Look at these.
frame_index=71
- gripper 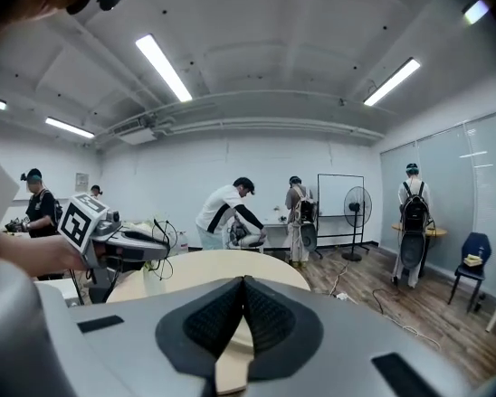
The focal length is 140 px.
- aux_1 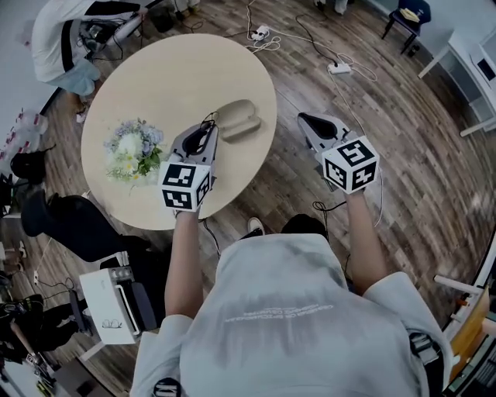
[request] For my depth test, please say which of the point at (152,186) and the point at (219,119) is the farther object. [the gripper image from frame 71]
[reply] I'd go with the point at (152,186).
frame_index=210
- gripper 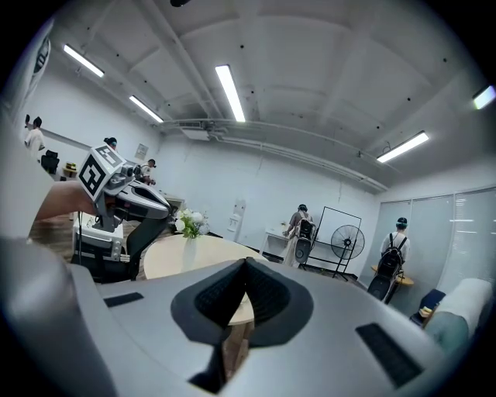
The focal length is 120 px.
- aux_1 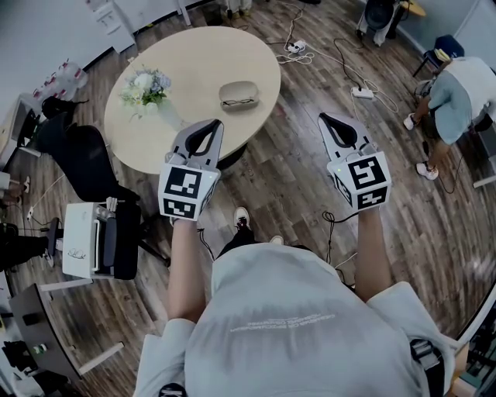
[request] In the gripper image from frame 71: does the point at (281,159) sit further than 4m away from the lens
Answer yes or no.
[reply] No
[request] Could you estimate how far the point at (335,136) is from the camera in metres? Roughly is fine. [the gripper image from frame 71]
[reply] Around 2.9m.
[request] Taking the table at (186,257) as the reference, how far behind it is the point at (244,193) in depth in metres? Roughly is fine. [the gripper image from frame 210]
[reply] My estimate is 2.6m.
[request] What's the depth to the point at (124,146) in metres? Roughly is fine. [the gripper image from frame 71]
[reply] Depth: 3.0m.
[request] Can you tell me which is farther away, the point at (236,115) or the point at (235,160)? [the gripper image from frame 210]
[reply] The point at (235,160) sits farther back.
